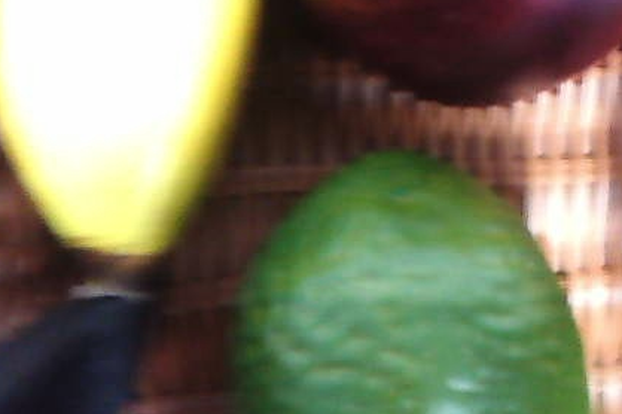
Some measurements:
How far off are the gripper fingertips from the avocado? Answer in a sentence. The avocado is located 0.029 meters from the end effector's fingertips.
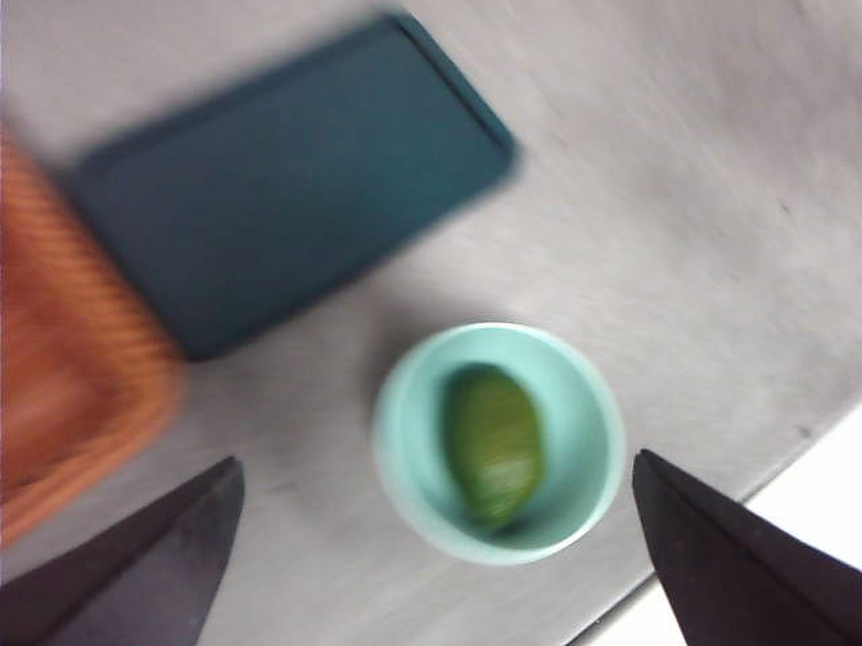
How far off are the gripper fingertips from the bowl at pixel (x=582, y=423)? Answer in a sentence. The bowl is located 0.222 meters from the end effector's fingertips.
